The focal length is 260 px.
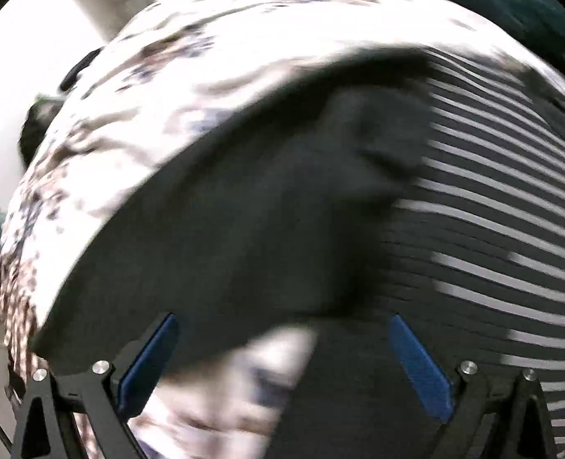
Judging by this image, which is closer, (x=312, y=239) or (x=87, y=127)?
(x=312, y=239)

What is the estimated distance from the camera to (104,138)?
24.2 centimetres

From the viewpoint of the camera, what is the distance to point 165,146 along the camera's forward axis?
212mm

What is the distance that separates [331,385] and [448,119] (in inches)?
7.85

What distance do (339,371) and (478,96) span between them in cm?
23.6

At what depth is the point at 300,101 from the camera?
17.5 centimetres

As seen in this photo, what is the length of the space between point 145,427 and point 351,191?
0.755 feet

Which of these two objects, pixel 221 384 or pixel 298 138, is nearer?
pixel 221 384

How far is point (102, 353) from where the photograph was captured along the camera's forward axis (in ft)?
0.495

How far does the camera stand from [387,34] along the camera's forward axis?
0.217m

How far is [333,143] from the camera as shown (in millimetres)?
161

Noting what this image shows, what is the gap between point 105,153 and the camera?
234mm

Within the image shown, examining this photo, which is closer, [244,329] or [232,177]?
[244,329]

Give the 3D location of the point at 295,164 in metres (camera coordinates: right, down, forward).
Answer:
(0.009, -0.042, 0.162)

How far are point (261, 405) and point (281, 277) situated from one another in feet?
0.258

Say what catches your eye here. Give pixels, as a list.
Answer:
- sweater (521,215)
- bed (207,66)

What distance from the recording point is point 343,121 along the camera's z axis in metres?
0.164

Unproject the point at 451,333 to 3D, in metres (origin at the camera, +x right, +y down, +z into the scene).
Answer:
(0.095, 0.058, 0.111)
